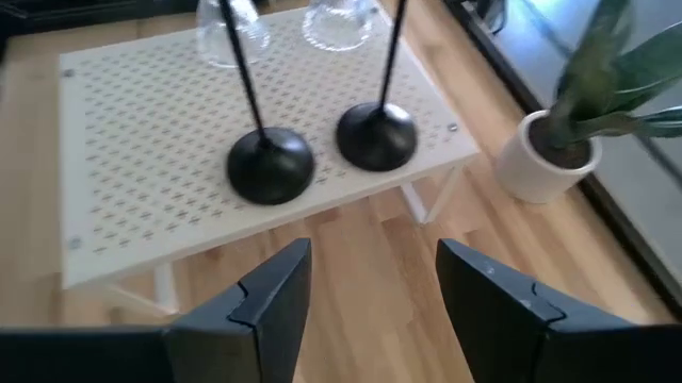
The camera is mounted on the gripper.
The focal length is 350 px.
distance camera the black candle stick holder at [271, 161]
Approx. 9.9 inches
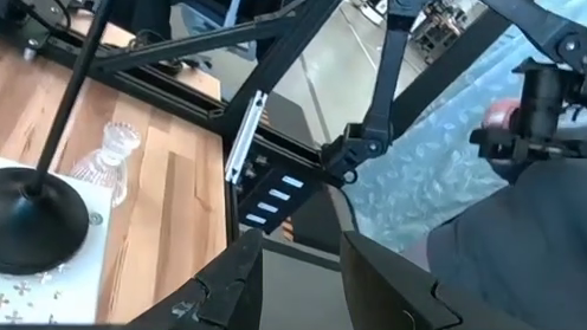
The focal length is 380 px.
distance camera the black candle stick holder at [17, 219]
Approx. 7.9 inches
